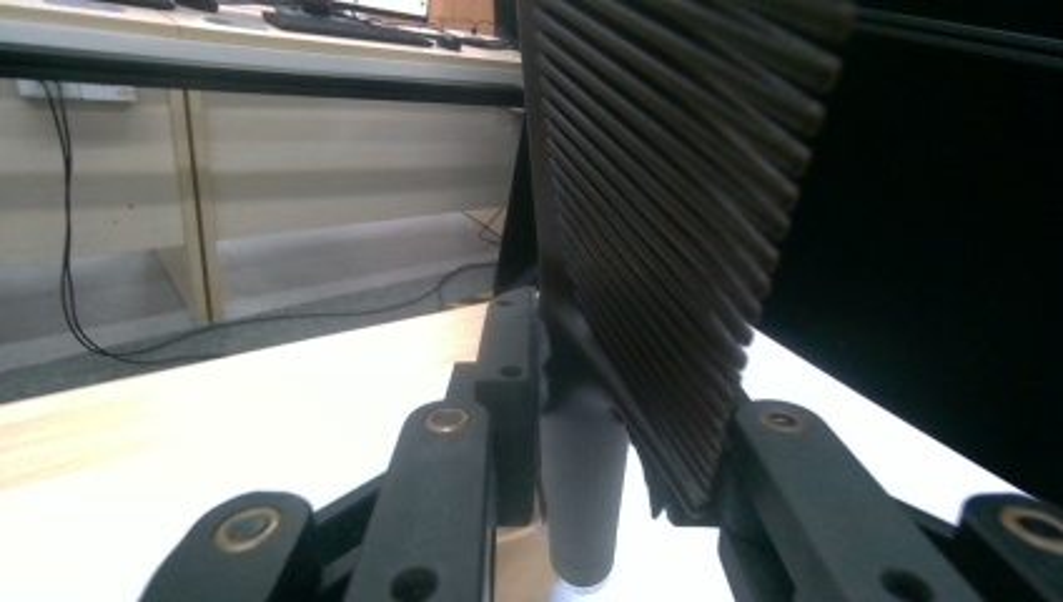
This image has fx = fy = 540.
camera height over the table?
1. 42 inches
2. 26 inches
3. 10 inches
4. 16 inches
3.
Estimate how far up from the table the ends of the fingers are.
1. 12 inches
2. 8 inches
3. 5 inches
2.
